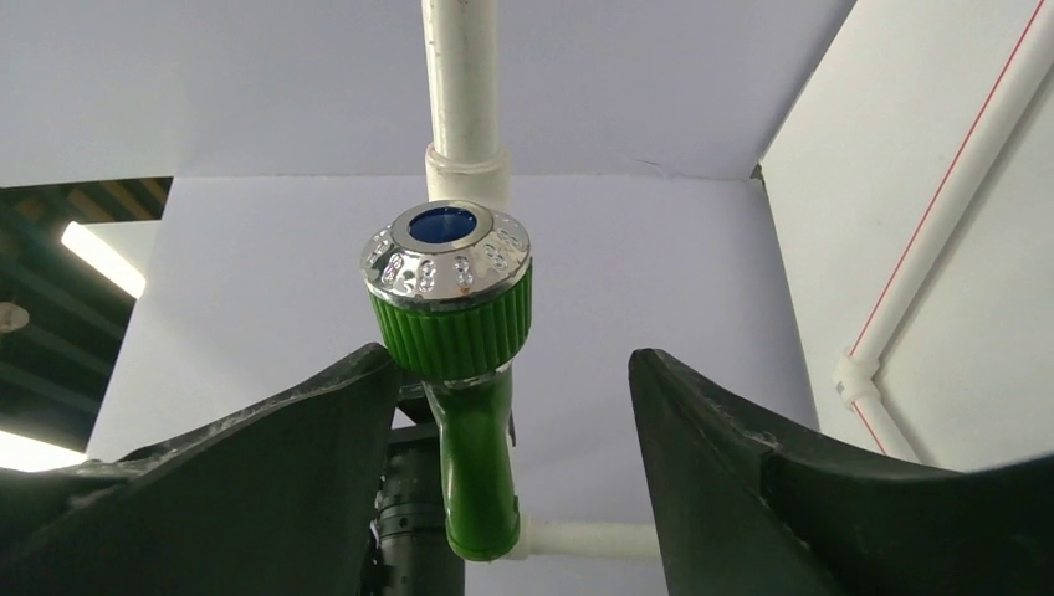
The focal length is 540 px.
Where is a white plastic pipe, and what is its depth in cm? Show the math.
Pixel: (466, 162)
Edge pixels: (431, 105), (496, 104)
Apparent size = √((496 − 431)² + (105 − 104)²) = 65 px
True size ≈ 2.4 cm
Depth = focal length × true size / apparent size = 540 × 2.4 / 65 = 19.9 cm
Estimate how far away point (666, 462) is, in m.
0.115
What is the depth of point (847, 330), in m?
0.577
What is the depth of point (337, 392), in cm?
10.7
